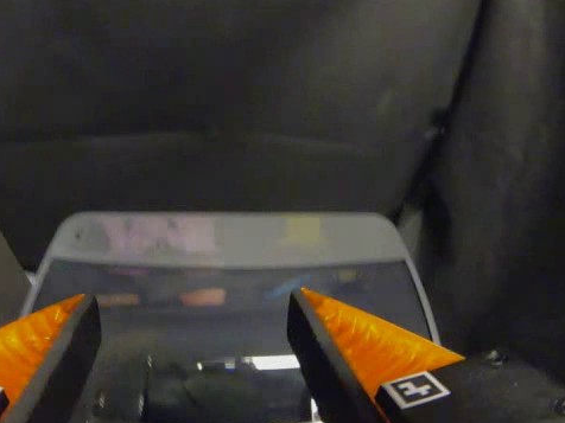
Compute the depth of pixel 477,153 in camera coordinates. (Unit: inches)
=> About 28.5 inches.
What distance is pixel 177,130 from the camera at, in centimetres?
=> About 65.0 centimetres from the camera.
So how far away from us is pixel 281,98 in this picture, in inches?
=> 25.6 inches from the camera.
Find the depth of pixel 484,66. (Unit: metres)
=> Around 0.647 metres.
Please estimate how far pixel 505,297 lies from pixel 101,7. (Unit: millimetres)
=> It's about 934 millimetres.
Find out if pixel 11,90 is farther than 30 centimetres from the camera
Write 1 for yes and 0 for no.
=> 1
